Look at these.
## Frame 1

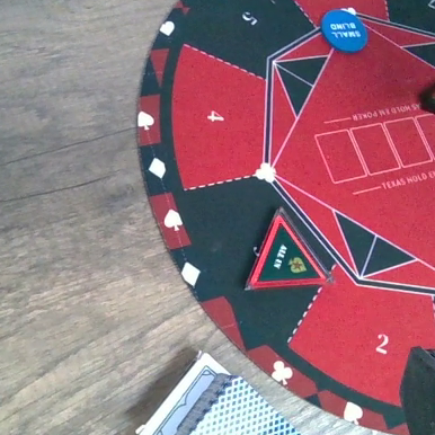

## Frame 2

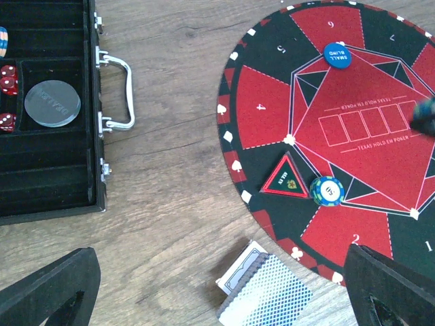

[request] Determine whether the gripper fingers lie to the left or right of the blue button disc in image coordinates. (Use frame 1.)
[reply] left
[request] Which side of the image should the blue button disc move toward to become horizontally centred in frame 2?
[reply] left
